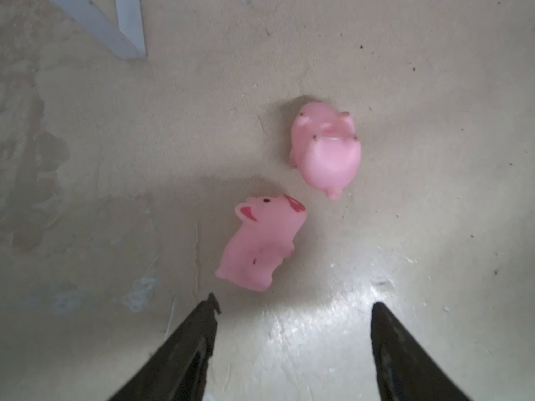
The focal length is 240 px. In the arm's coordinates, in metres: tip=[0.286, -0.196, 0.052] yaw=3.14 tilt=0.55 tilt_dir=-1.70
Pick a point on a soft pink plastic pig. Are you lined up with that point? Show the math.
Soft pink plastic pig: pixel (327, 147)
Where the gripper would land: (285, 283)
Gap right in the image ≈ 0.015 m
Gap up in the image ≈ 0.064 m
Image right, in the arm's axes = (cos(yaw), sin(yaw)) = (cos(3.14), sin(3.14)) = (-1.000, 0.002)
Image up, in the arm's axes = (-sin(yaw), cos(yaw)) = (-0.002, -1.000)
Move = gap right · image right + gap up · image up = 0.015 · (-1.000, 0.002) + 0.064 · (-0.002, -1.000) = (-0.015, -0.064) m
Goal = tip + move = (0.286, -0.196) + (-0.015, -0.064) = (0.271, -0.260) m
Length of the move = √((-0.015)² + (-0.064)²) = 0.066 m
Lined up (within 0.02 m)? 0.066 ≥ 0.02, so no
